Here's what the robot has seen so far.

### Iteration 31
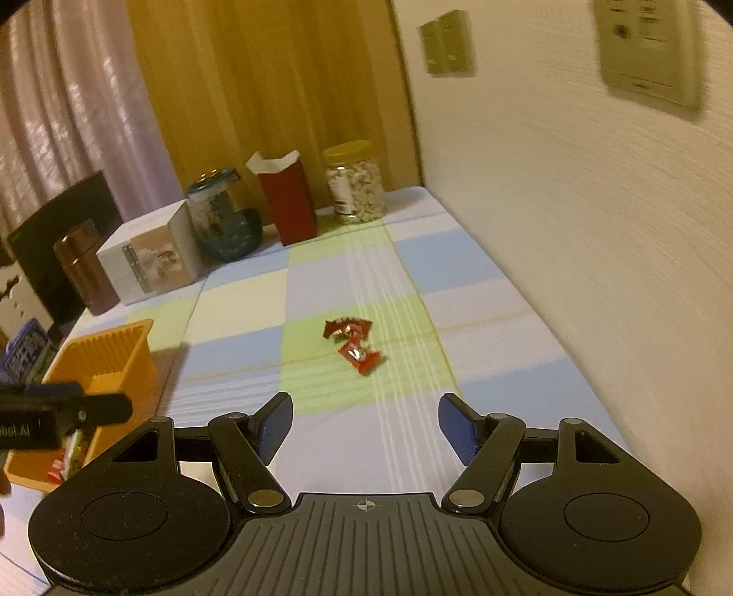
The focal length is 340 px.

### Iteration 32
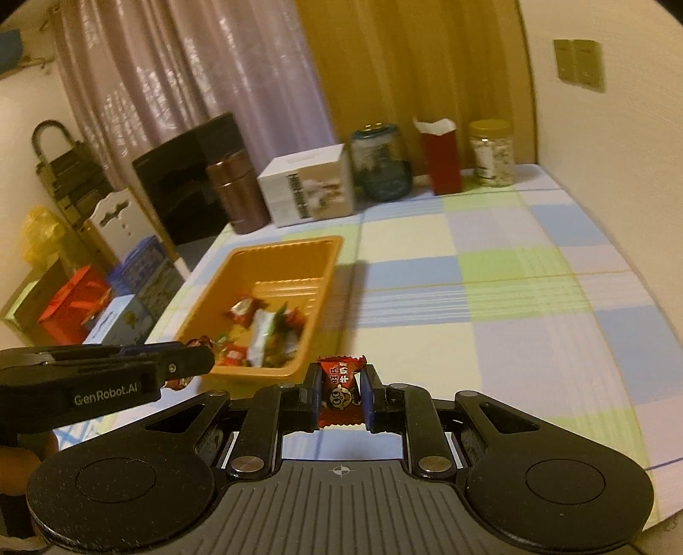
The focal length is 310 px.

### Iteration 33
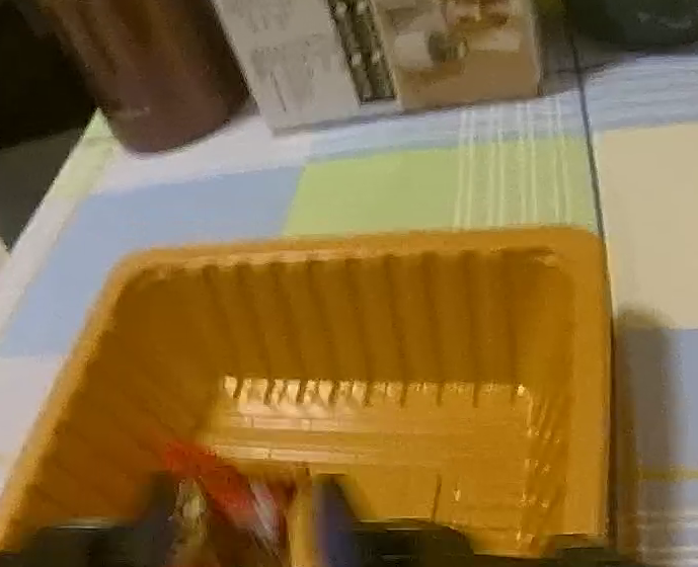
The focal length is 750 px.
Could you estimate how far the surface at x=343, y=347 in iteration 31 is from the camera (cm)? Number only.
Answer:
35.5
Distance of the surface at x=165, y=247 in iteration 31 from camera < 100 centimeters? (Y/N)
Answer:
Y
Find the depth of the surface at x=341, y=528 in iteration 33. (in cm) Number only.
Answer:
10.2
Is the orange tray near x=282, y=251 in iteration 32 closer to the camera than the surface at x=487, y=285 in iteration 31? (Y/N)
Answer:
N
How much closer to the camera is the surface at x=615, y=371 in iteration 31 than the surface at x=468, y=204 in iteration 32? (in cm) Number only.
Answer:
36.8
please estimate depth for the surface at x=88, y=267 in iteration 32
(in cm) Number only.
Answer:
102.6
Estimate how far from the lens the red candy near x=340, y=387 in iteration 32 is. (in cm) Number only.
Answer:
12.7
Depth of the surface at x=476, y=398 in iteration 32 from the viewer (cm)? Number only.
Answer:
8.3
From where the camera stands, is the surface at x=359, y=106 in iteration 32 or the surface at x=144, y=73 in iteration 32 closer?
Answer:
surface at x=359, y=106 in iteration 32
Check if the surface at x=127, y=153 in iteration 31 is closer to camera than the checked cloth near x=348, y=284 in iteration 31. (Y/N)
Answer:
N
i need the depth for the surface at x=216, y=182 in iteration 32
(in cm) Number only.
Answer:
67.7
